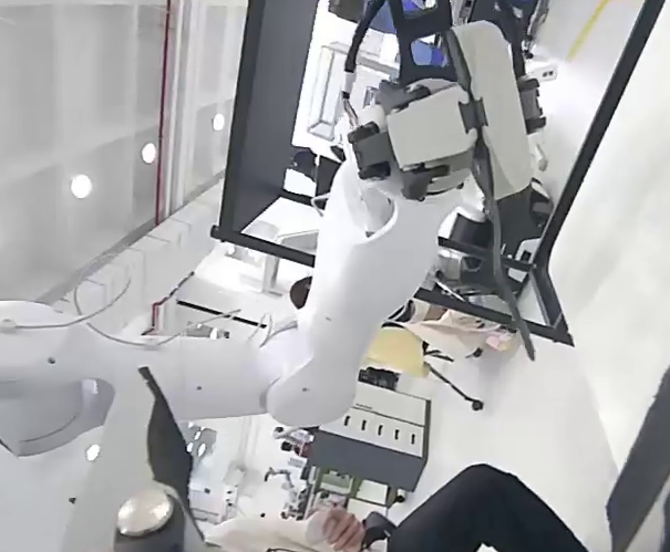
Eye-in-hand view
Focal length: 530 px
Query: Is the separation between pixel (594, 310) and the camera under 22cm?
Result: nope
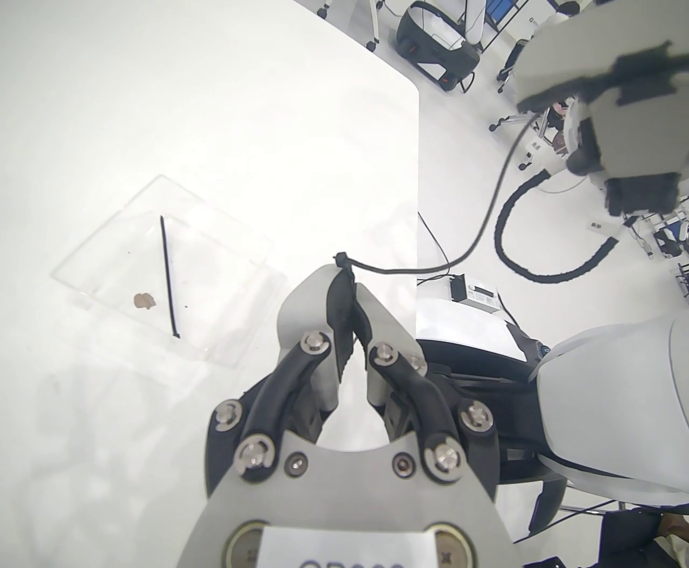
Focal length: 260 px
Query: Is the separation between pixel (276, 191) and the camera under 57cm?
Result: yep
